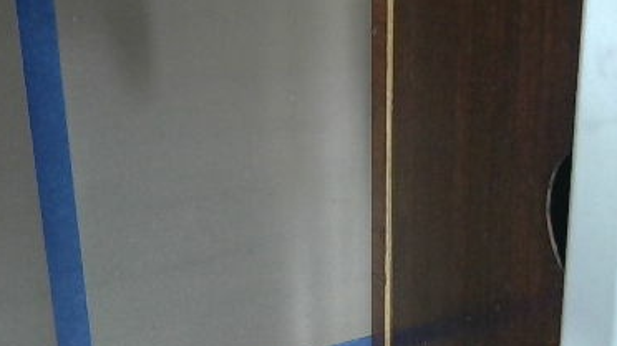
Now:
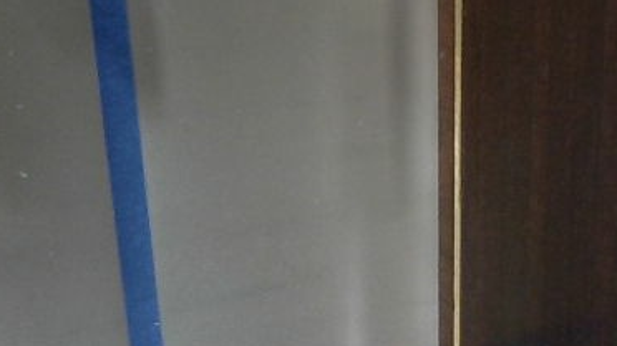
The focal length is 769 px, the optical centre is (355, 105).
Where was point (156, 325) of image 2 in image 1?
[82, 298]
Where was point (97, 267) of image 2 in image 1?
[20, 238]
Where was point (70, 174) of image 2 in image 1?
out of view
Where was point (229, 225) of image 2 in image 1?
[158, 198]
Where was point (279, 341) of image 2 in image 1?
[209, 315]
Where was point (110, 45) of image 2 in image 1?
[33, 13]
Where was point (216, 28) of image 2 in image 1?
out of view
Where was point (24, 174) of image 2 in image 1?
out of view
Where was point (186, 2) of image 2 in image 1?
out of view
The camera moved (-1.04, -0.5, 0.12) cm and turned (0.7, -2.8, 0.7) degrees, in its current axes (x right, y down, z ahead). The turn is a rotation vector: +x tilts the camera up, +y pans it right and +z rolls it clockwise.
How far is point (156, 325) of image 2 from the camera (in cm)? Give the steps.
Same point in image 1: (82, 298)
Lens distortion: small
With the camera's turn undone = (82, 298) rotated by (-0.7, 2.8, -0.7) degrees = (125, 308)
Disparity in x = 125 − 156 = -31 px
Pixels from centre = 125 − 355 = -230 px
Depth = (focal length × move right − pixels from centre × move ahead) ÷ disparity = (769 × (-1.04) − (-230) × 0.12) ÷ (-31) = (-799.76 − (-27.6)) ÷ (-31) = -772.16 ÷ (-31) = 24.9 cm
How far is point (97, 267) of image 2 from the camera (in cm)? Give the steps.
Same point in image 1: (20, 238)
Lens distortion: small
With the camera's turn undone = (20, 238) rotated by (-0.7, 2.8, -0.7) degrees = (65, 249)
Disparity in x = 65 − 97 = -32 px
Pixels from centre = 65 − 355 = -290 px
Depth = (focal length × move right − pixels from centre × move ahead) ÷ disparity = (769 × (-1.04) − (-290) × 0.12) ÷ (-32) = (-799.76 − (-34.8)) ÷ (-32) = -764.96 ÷ (-32) = 23.9 cm
